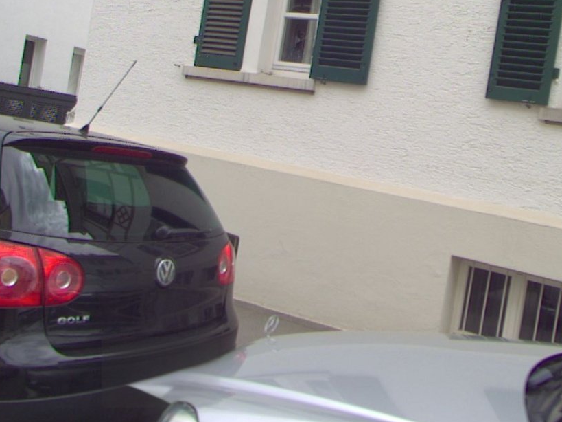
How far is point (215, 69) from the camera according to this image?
22.5 feet

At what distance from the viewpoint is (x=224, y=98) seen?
6.66m

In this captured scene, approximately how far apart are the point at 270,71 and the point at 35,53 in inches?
432

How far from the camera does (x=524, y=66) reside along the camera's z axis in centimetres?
489

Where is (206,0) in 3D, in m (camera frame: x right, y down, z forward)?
(-0.74, -2.04, 6.75)

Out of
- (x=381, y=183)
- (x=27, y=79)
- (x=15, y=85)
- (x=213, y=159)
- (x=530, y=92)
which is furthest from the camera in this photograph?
(x=27, y=79)

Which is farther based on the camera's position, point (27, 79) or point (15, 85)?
point (27, 79)

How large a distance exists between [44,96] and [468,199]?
10.6 metres

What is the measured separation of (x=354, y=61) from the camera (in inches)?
225

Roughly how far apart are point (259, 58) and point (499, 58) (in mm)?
2369

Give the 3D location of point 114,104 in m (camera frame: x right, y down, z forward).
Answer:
(-1.81, -1.12, 7.49)

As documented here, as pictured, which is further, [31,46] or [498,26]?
[31,46]

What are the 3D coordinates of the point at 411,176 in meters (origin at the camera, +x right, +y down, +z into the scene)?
(1.08, -0.27, 5.53)

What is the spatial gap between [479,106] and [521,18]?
2.34 feet

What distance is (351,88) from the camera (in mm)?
5847

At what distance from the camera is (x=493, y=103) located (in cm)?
514

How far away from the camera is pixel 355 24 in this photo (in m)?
5.73

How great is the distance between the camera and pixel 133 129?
732cm

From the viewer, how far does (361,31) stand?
570 cm

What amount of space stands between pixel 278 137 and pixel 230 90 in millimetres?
749

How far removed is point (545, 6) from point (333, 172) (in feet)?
7.23

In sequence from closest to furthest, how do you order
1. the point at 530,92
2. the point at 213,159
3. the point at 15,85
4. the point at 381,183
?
the point at 530,92, the point at 381,183, the point at 213,159, the point at 15,85

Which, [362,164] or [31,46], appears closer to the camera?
[362,164]
